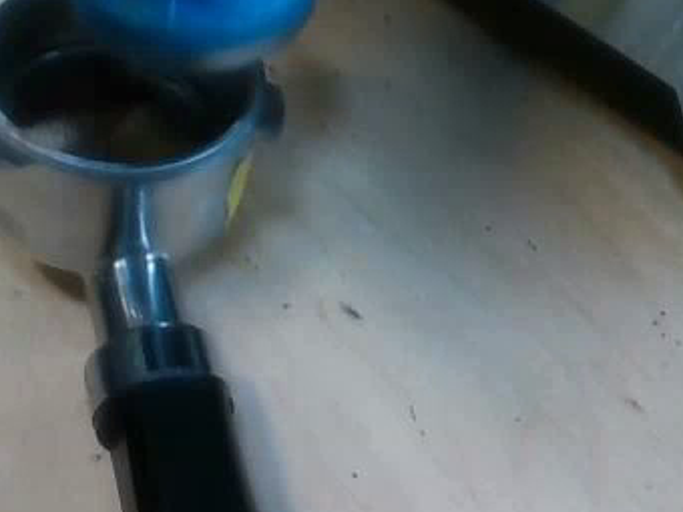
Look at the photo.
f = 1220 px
How far does the wooden table @ [487, 396] lie from the point of view of this shot in m?
Answer: 0.243 meters
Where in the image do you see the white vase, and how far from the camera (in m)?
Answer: I can't spot any white vase.
